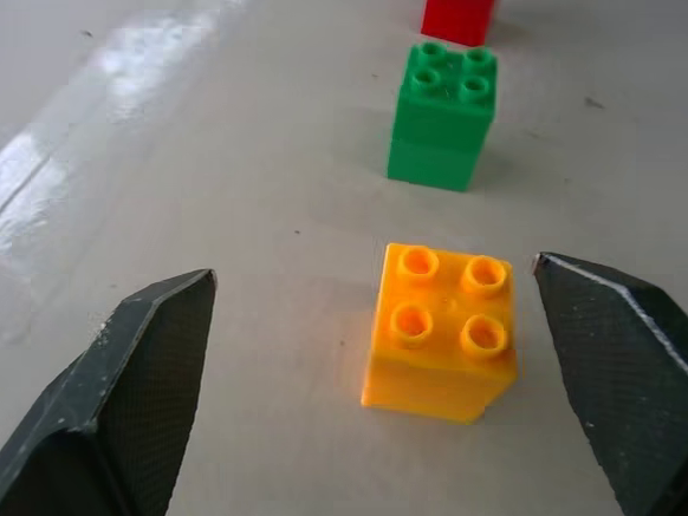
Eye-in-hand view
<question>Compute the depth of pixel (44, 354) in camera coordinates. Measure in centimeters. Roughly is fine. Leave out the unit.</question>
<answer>14</answer>
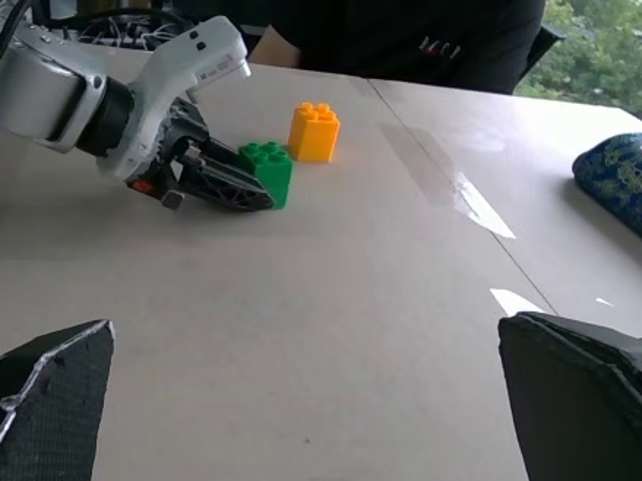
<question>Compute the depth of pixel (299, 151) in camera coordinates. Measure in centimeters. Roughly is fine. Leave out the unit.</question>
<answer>49</answer>
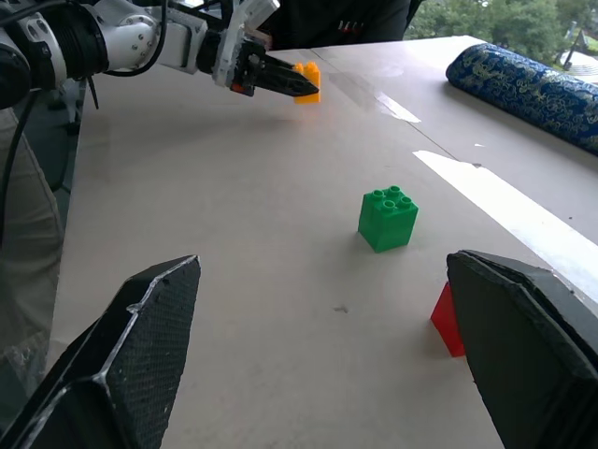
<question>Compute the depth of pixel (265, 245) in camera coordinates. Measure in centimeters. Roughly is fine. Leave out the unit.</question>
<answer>29</answer>
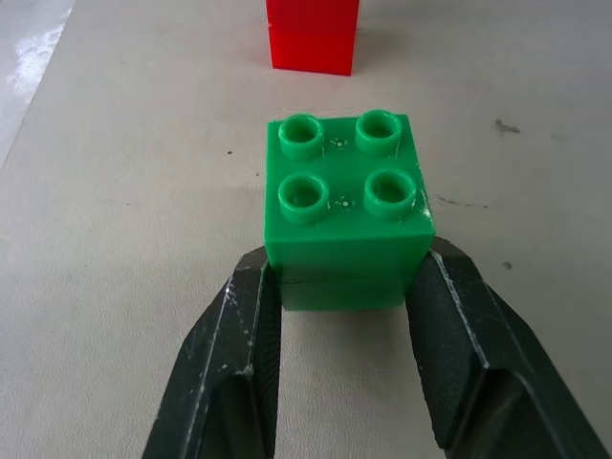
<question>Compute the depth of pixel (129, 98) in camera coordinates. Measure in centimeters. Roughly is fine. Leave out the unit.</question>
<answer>15</answer>
